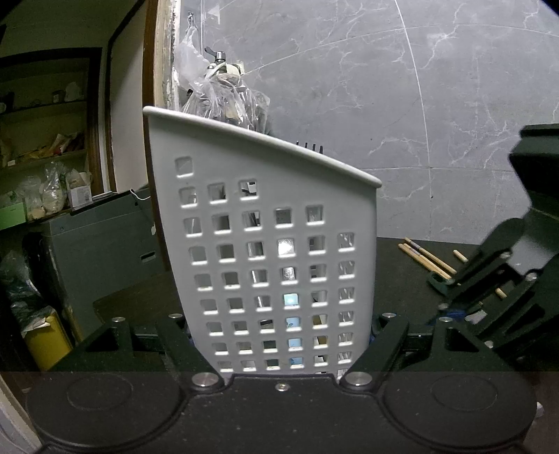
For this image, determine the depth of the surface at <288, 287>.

About 92 millimeters.

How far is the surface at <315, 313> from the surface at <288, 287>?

It comes to 15 millimeters.

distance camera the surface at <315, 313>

95 millimeters or so.

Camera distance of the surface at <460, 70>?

About 325 millimeters from the camera.

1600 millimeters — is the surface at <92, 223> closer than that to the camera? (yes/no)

yes

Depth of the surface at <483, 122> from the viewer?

I'd estimate 335 millimeters.

